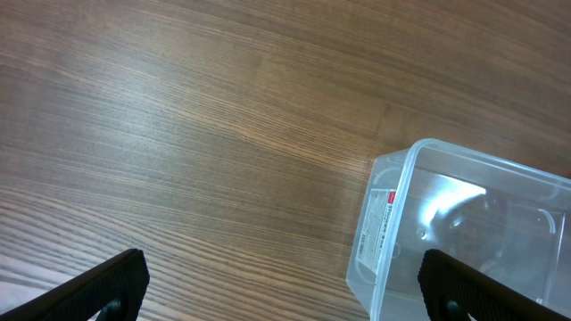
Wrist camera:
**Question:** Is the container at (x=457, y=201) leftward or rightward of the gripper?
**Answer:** right

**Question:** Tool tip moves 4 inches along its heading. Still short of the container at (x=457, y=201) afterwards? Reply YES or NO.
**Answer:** YES

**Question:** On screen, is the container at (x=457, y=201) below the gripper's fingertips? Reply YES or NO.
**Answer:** NO

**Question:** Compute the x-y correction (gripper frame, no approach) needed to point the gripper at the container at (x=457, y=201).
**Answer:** 8.7 inches to the right, then 5.4 inches down

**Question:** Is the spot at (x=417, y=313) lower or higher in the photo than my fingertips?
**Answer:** lower

